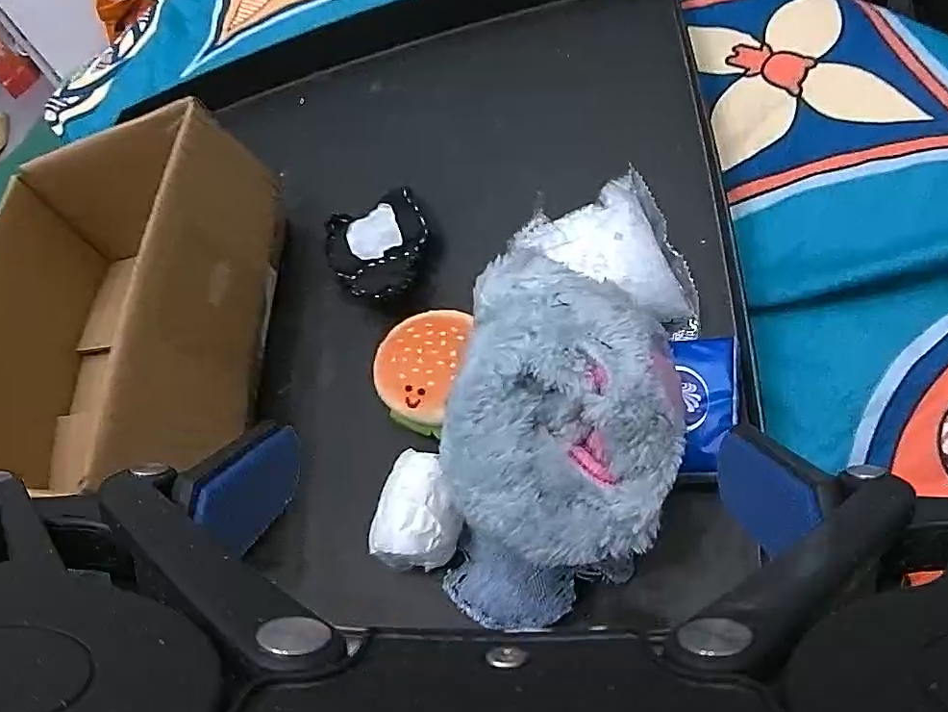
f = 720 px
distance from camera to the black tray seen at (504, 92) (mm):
364
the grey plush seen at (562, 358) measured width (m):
0.066
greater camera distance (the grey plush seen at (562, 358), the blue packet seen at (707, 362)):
blue packet
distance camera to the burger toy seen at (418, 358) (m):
0.265
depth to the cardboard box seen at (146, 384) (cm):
24.6
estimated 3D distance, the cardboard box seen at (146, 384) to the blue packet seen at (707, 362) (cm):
20.5
